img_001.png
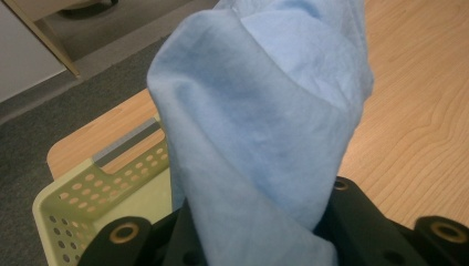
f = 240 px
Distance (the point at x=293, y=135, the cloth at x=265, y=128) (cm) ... 0.8
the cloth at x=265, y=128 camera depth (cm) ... 6.6
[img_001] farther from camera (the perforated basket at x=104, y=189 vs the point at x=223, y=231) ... perforated basket at x=104, y=189
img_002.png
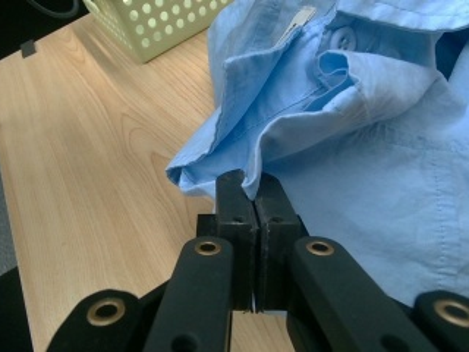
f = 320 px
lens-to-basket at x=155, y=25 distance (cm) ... 33.3
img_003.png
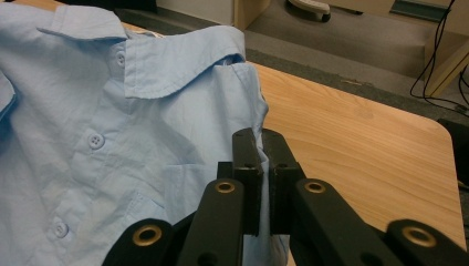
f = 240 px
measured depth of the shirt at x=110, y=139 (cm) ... 17.1
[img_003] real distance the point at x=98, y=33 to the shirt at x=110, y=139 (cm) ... 7.3
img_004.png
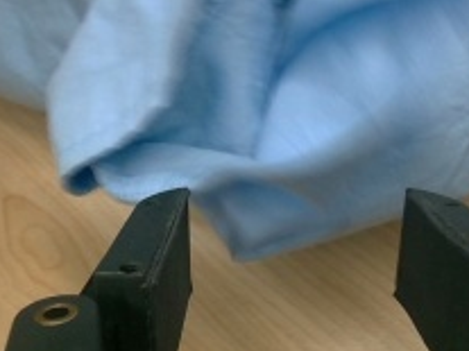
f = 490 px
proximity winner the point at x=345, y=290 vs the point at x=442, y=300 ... point at x=442, y=300
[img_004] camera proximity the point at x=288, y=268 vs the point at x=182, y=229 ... point at x=182, y=229
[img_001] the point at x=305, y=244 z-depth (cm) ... 6.1
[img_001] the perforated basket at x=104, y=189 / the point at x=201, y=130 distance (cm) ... 26.9
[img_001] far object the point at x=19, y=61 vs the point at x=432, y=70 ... point at x=19, y=61
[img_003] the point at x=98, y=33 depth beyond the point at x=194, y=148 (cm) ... 2.7
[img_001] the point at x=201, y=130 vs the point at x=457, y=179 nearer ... point at x=201, y=130
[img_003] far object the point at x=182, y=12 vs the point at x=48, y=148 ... point at x=182, y=12
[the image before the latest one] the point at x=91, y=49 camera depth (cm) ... 17.3
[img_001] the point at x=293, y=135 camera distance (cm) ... 6.5
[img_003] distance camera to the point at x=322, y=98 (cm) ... 33.3
